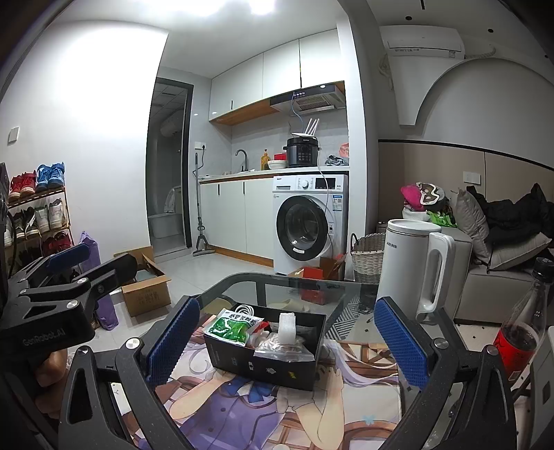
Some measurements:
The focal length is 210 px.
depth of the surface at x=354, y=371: 29.4 cm
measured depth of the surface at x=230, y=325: 30.9 cm
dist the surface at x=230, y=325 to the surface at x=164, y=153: 251.2 cm
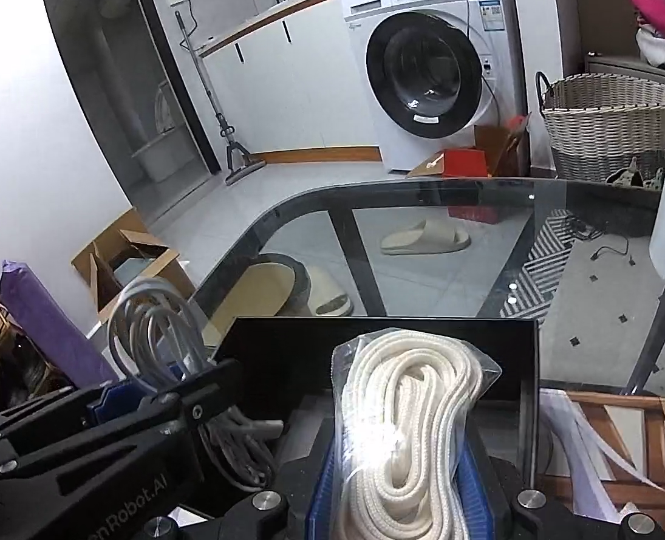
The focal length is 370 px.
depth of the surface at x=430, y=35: 101.2 cm
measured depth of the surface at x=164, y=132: 257.8 cm
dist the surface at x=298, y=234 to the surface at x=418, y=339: 42.1 cm
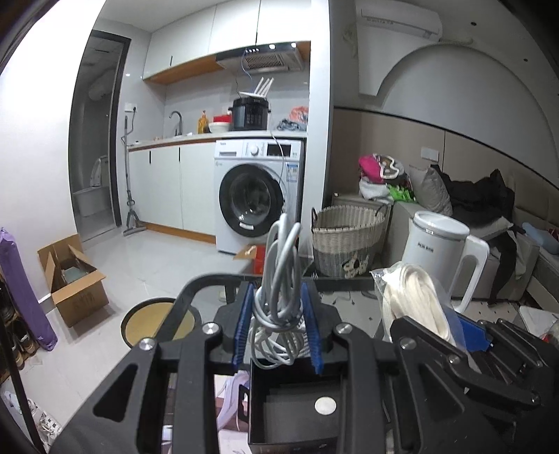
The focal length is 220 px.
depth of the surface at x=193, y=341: 7.0 cm
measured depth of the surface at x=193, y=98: 187.9 cm
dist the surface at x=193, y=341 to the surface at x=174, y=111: 261.0 cm
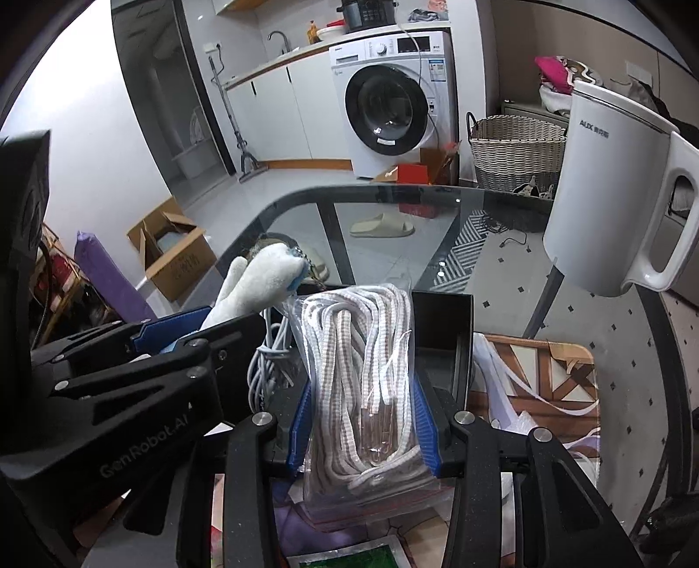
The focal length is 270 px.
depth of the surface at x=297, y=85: 122.5 cm
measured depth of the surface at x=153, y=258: 95.8 cm
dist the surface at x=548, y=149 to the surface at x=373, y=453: 104.1 cm
